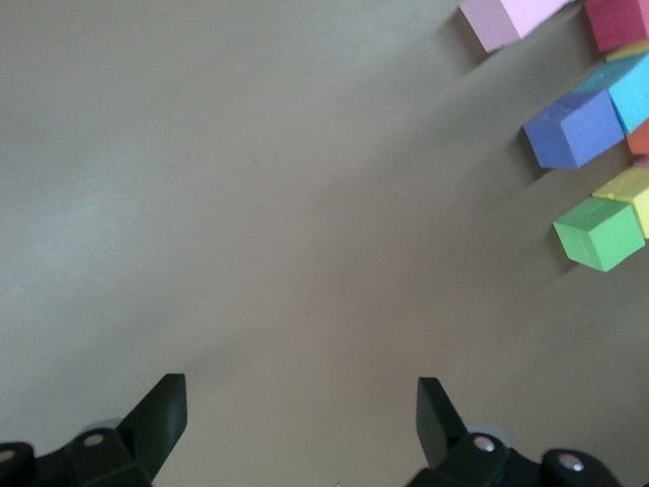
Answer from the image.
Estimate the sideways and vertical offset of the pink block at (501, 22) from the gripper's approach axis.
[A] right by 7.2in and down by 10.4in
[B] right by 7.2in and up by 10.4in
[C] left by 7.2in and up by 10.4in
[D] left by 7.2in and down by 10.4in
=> [B] right by 7.2in and up by 10.4in
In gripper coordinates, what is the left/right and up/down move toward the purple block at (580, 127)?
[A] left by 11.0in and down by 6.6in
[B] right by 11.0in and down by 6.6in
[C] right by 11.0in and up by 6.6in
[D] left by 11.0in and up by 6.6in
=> [C] right by 11.0in and up by 6.6in
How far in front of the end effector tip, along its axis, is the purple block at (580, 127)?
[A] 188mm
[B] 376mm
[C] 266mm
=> [C] 266mm
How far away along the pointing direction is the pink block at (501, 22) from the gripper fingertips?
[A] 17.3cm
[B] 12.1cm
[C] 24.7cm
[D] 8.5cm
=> [C] 24.7cm
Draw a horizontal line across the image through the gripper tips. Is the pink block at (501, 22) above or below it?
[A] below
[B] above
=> [B] above
